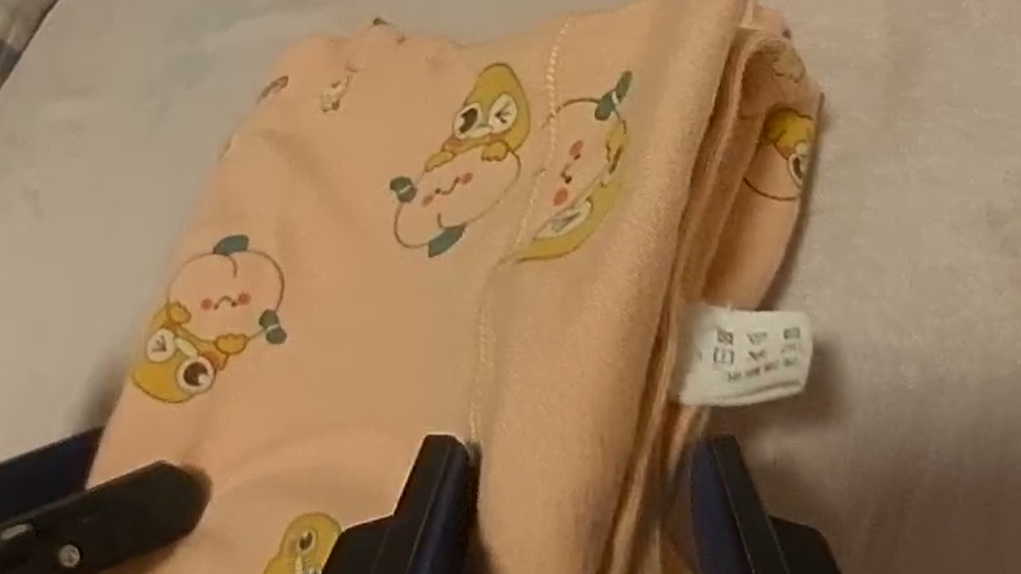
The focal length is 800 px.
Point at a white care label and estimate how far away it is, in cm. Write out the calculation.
Position in the image: (742, 359)
Opposite edges: (681, 354), (810, 363)
Apparent span = sqrt((810 - 681)^2 + (363 - 354)^2) = 129 px
True span: about 1.9 cm
Distance from the camera = focal length * true span / apparent span = 800 * 1.9 / 129 = 11.8 cm
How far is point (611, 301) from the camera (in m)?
0.11
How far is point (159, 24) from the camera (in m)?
0.33
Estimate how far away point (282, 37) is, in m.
0.26
